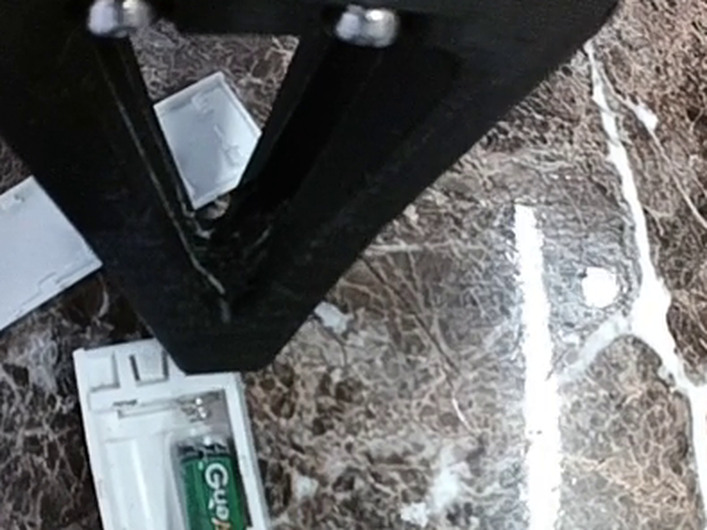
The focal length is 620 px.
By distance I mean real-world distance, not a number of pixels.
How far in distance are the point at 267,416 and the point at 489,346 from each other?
51mm

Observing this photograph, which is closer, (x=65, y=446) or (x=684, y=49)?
(x=65, y=446)

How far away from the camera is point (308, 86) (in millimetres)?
79

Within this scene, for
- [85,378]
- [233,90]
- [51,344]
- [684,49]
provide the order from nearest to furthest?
[85,378] → [51,344] → [233,90] → [684,49]

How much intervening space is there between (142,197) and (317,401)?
2.88 inches

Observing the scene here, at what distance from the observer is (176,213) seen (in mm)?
76

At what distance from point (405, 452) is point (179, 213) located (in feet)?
0.247

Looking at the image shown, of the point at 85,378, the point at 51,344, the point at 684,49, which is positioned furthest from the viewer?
the point at 684,49

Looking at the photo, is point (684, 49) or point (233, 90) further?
point (684, 49)

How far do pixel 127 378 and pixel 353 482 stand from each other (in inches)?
2.05

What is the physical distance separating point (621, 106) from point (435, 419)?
4.00 inches

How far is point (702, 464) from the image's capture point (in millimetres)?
134

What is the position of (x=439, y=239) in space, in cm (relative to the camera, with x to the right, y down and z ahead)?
(2.0, -0.6, 14.1)

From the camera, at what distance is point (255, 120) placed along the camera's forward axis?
0.140 meters

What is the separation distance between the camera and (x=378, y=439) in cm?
12.7

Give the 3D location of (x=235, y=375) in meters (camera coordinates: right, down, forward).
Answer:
(-0.021, 0.019, 0.105)

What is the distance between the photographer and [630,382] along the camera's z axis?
13.7cm

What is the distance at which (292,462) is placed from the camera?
0.404 ft

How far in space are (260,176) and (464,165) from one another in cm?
7.3

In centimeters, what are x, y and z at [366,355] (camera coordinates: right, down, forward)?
(0.3, 1.9, 13.1)

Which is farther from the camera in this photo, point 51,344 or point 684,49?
point 684,49

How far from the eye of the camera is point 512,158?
149mm

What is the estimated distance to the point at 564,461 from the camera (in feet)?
0.427
